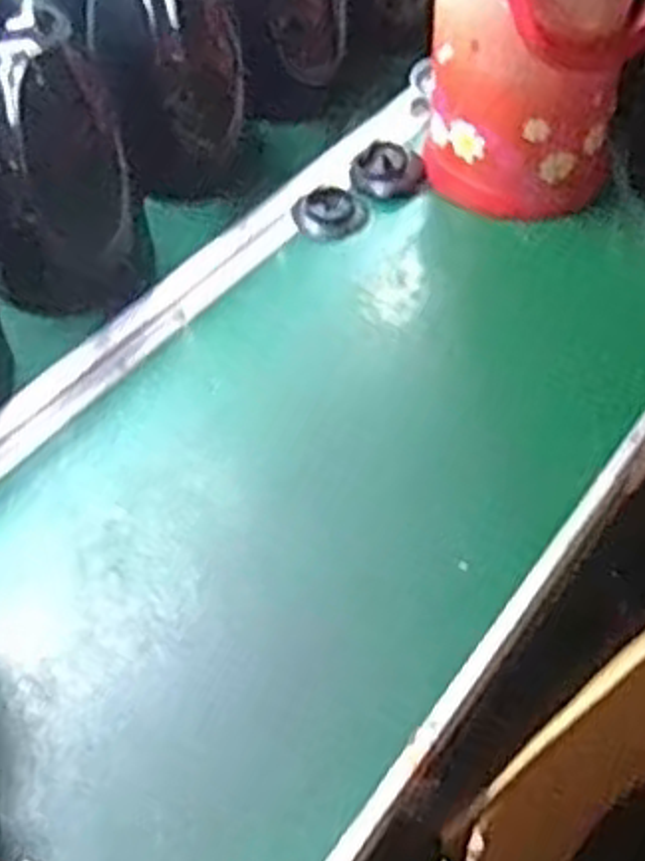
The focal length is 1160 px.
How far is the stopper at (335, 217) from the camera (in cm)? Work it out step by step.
Edge pixels: (292, 213), (368, 213)
Real span ~ 6.2 cm
Span in the image = 368 - 292 = 76 px
Depth = focal length * real span / span in the image = 1160 * 6.2 / 76 = 94.6 cm
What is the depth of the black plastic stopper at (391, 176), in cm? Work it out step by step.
Edge pixels: (349, 173), (424, 173)
Real span ~ 6.3 cm
Span in the image = 424 - 349 = 75 px
Depth = focal length * real span / span in the image = 1160 * 6.3 / 75 = 97.4 cm
